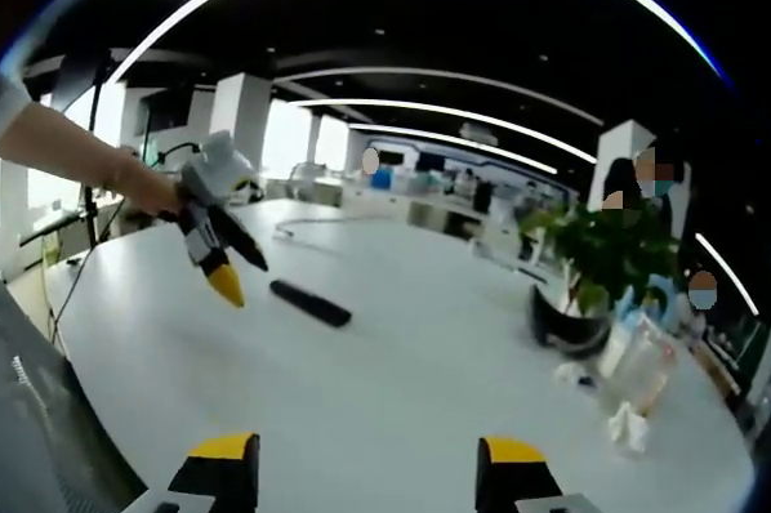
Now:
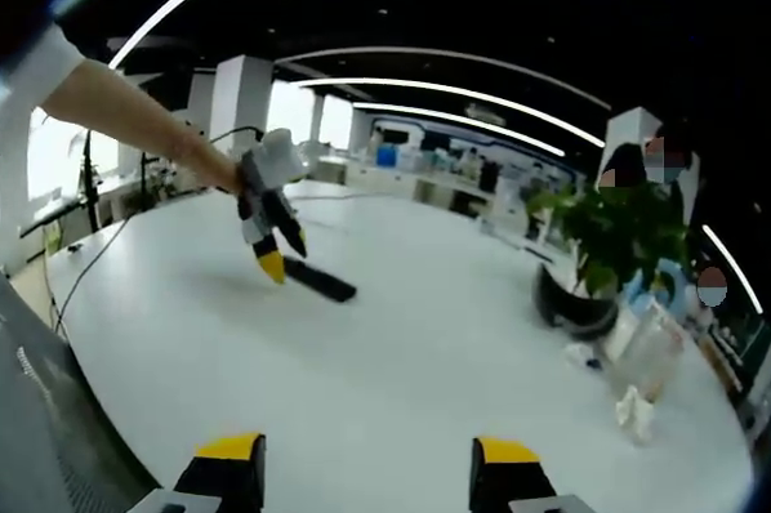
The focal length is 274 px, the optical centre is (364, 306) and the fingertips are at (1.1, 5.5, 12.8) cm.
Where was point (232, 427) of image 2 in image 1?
[226, 431]
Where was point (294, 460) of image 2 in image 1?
[290, 473]
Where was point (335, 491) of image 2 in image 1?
[331, 501]
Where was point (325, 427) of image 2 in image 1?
[320, 441]
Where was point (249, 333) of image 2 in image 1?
[245, 353]
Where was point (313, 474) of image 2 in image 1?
[309, 484]
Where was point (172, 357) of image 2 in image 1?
[167, 372]
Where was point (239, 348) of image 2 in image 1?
[234, 367]
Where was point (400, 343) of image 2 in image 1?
[394, 365]
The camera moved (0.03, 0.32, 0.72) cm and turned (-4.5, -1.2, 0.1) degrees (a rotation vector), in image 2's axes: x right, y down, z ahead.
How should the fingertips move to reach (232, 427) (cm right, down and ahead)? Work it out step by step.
Match in image 1: (226, 431)
Lens distortion: too large to triangulate
Depth ≈ 18.8 cm
Right of the camera ≈ -10.6 cm
Down from the camera ≈ 9.8 cm
From the fingertips = (right, down, depth) − fingertips = (-10.6, 9.8, 18.8) − (1.1, 5.5, 12.8) = (-11.7, 4.3, 6.0) cm
Would closing now pinch that exact spot? no
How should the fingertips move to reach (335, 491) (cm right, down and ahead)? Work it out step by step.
Match in image 1: (331, 501)
Lens distortion: too large to triangulate
Depth ≈ 16.0 cm
Right of the camera ≈ -2.0 cm
Down from the camera ≈ 13.0 cm
From the fingertips = (right, down, depth) − fingertips = (-2.0, 13.0, 16.0) − (1.1, 5.5, 12.8) = (-3.1, 7.5, 3.2) cm
Would closing now pinch that exact spot? no
